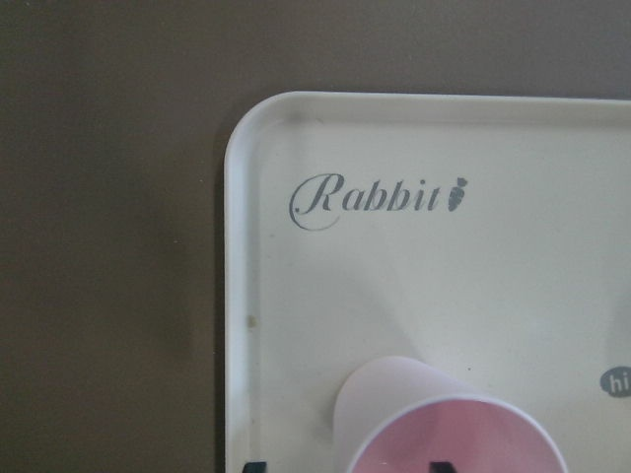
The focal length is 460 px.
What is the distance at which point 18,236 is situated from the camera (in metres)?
0.209

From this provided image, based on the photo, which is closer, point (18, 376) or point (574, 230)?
point (18, 376)

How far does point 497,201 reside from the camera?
0.228m

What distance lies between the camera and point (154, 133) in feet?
0.703

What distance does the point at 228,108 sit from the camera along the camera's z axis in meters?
0.217

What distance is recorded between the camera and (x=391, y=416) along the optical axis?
17.1 cm

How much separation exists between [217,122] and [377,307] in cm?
11.7

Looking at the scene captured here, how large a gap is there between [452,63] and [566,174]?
3.16 inches

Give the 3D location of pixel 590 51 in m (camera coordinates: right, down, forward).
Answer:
(0.140, -0.096, 0.233)

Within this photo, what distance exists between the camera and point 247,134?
0.210 m

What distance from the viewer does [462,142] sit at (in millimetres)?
226

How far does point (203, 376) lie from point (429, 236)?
0.128 meters

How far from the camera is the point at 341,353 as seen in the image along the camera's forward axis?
0.222 meters

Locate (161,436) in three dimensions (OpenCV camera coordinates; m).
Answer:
(-0.073, 0.093, 0.216)

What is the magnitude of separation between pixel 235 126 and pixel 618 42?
0.201 m

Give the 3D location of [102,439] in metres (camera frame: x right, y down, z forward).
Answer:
(-0.100, 0.094, 0.213)

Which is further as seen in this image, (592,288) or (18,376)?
(592,288)

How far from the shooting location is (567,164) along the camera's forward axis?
231 mm

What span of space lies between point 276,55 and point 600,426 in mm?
247

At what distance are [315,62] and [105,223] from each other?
0.409ft
